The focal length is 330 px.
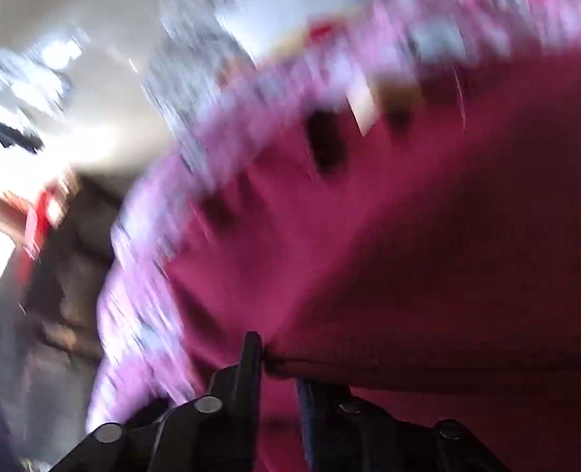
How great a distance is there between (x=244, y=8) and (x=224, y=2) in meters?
0.101

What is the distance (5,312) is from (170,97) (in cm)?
208.6

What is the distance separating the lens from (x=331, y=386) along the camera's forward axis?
0.081 meters

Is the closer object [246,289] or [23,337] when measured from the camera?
[246,289]

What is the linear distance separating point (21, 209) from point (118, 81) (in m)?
1.572

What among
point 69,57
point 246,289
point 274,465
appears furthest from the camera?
point 69,57

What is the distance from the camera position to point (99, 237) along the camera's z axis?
2089 mm

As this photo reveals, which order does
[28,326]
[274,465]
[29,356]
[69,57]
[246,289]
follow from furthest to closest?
[29,356], [28,326], [69,57], [246,289], [274,465]

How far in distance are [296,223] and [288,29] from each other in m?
0.547

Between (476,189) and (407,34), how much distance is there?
15.2 cm

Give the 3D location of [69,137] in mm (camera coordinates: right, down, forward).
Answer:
(-1170, -556, 1386)

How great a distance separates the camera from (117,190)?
1.711m

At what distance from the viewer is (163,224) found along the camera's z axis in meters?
0.313

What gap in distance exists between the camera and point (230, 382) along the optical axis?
0.082 m

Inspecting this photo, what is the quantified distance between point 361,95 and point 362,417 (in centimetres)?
15.6

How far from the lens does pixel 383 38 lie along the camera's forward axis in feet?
0.682

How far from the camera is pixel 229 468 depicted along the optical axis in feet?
0.181

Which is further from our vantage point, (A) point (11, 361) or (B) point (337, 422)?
(A) point (11, 361)

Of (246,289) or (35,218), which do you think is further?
(35,218)

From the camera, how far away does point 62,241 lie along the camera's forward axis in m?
1.430

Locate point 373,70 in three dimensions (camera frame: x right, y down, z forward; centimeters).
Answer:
(5.7, -11.2, 19.3)

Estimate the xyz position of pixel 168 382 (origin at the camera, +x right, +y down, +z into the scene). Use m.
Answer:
(-0.116, 0.139, 0.271)

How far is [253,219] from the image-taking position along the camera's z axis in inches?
8.50
